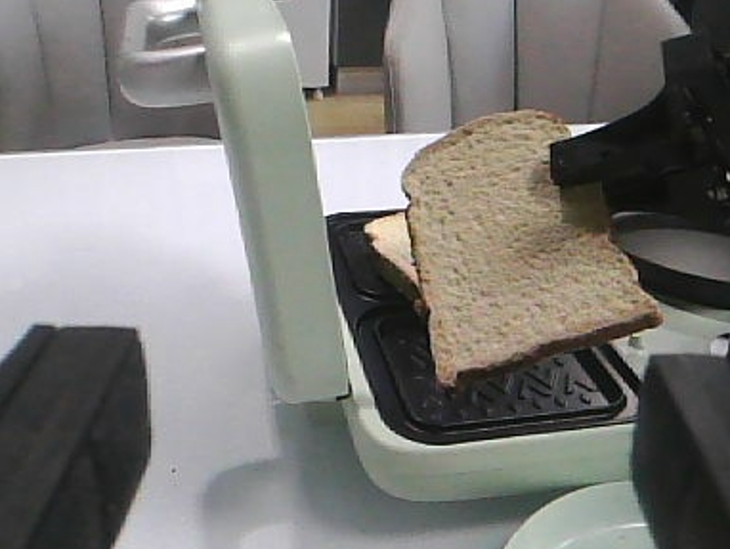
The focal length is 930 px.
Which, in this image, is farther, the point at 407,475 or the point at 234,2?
the point at 407,475

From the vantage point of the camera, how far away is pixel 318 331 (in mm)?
377

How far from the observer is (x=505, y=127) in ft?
1.612

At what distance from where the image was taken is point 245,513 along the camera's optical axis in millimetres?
468

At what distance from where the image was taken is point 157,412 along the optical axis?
0.535m

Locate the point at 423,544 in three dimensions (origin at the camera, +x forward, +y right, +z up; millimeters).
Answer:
(453, 27, -125)

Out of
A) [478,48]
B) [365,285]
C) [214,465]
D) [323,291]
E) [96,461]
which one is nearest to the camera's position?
[96,461]

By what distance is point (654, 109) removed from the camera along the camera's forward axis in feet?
1.373

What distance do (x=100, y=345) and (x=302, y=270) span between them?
10.09 inches

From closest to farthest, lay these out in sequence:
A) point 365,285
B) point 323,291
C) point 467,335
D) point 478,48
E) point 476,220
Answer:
1. point 323,291
2. point 467,335
3. point 476,220
4. point 365,285
5. point 478,48

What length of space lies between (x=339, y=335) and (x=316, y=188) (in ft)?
0.241

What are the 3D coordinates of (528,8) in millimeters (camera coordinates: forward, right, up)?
(1416, 253, 411)

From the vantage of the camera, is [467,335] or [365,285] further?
[365,285]

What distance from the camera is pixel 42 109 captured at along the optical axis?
1.603 metres

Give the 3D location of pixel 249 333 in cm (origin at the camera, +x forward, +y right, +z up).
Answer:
(61.1, -7.4, -3.7)

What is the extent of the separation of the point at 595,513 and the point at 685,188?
0.158m

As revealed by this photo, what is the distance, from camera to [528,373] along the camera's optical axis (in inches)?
18.91

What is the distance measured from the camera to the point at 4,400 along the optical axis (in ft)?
0.294

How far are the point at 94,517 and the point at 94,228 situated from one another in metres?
0.682

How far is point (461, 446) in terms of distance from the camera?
1.389 feet

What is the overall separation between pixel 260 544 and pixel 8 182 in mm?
490

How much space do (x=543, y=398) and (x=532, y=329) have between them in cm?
6.0

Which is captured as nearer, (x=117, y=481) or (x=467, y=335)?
(x=117, y=481)
